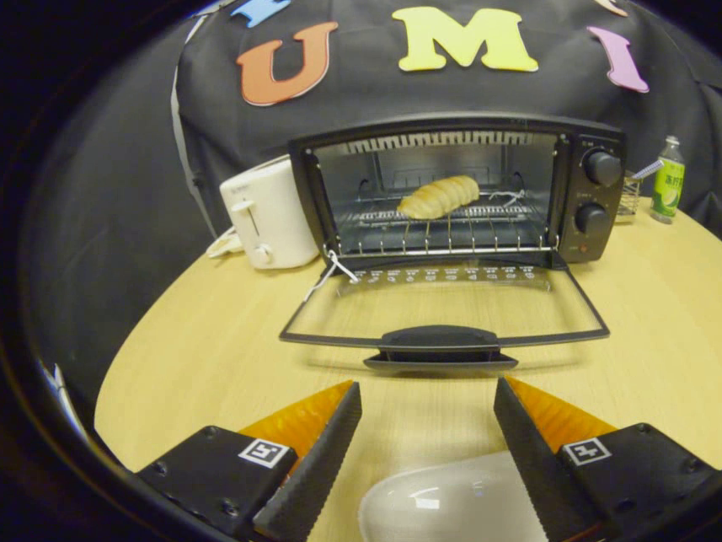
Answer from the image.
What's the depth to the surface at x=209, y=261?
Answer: 540 millimeters.
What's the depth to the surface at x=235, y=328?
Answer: 315 millimeters.
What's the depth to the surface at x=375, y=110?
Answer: 555 millimeters.
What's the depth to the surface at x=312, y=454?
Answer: 78 millimeters.
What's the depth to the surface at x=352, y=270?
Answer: 324 millimeters.
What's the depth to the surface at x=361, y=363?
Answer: 225 millimeters.
